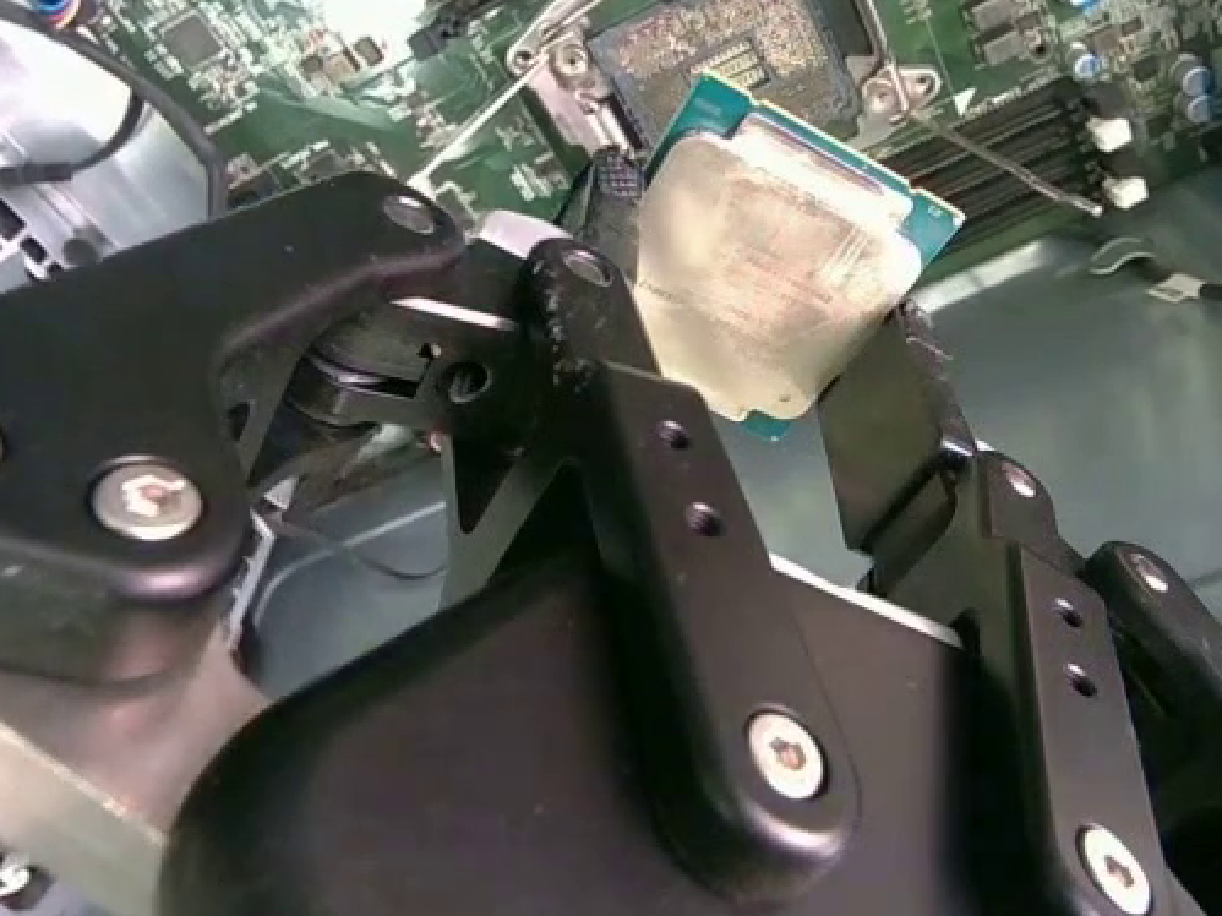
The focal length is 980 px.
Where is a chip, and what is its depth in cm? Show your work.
Location: (772, 275)
Opposite edges: (640, 197), (872, 330)
Size in pixels = sqrt((872 - 640)^2 + (330 - 197)^2) = 267 px
Real size: about 4.1 cm
Distance = focal length * real size / size in pixels = 980 * 4.1 / 267 = 15.0 cm
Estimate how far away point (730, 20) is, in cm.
25.0
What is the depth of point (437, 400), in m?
0.10
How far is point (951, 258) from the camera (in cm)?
29.7
